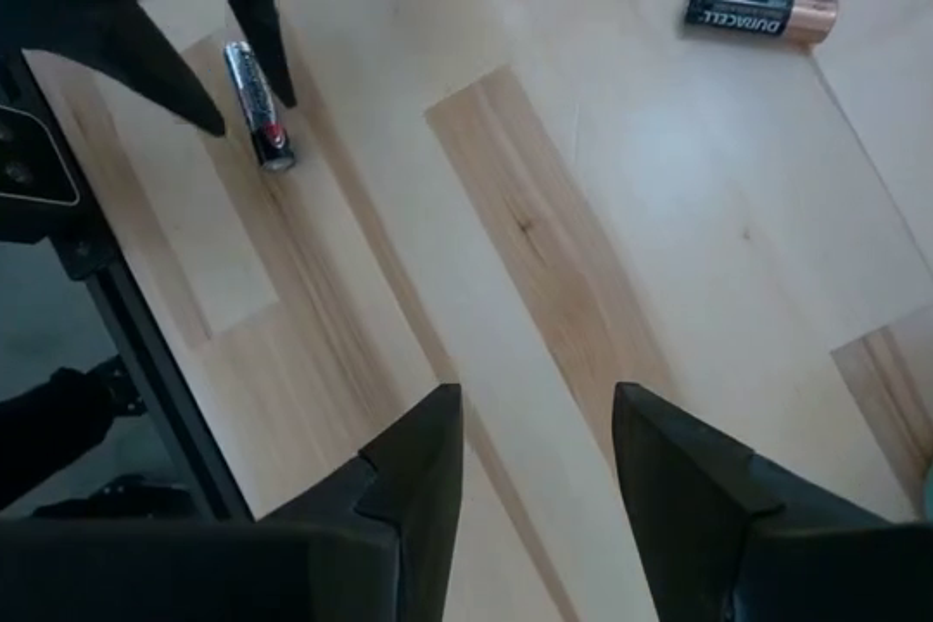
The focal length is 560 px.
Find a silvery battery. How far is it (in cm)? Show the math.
Pixel: (261, 104)
Edges: (236, 42), (279, 168)
Apparent size = √((279 − 236)² + (168 − 42)²) = 133 px
Physical size ≈ 5.2 cm
Depth = focal length × physical size / apparent size = 560 × 5.2 / 133 = 21.9 cm
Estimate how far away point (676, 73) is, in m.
0.206
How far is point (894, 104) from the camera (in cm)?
19.7
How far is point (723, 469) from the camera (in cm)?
7.0
